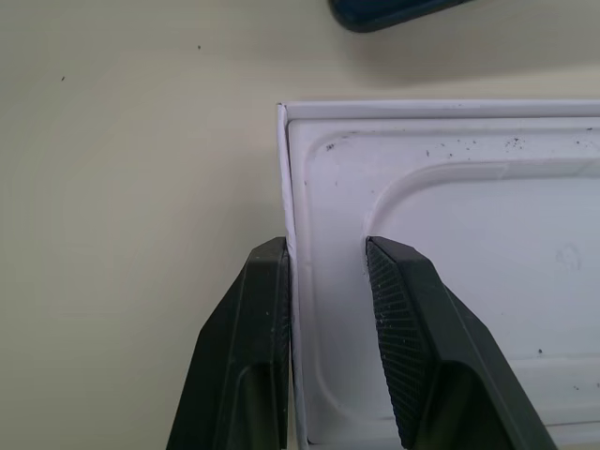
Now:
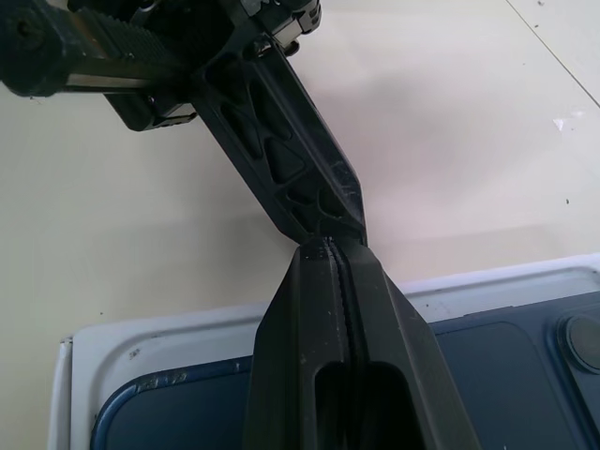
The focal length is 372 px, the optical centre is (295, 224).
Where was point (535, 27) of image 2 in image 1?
out of view
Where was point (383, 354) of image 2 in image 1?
on the gripper
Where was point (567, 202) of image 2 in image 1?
out of view
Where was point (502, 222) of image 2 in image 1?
out of view
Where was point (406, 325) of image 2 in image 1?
on the gripper
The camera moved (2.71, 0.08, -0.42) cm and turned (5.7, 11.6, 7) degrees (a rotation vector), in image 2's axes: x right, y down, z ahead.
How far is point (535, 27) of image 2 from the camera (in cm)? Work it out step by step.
In image 1: out of view, so can't triangulate
Depth by eye ~ 24.2 cm
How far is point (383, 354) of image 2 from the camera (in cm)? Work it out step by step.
In image 1: it moves with the camera, so can't triangulate
Depth by eye ~ 5.8 cm
